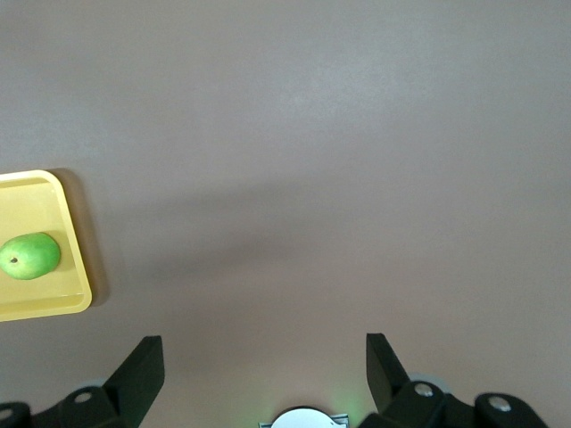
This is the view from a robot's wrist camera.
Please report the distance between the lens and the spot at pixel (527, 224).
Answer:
0.606 meters.
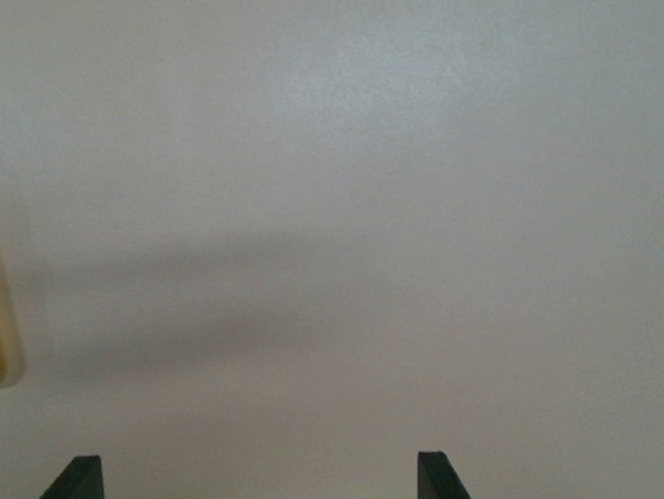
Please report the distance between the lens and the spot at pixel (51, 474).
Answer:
0.661 meters.
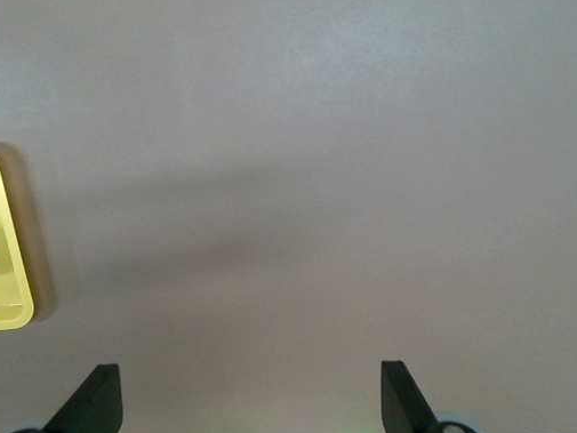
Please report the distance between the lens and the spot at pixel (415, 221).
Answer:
0.611 meters.
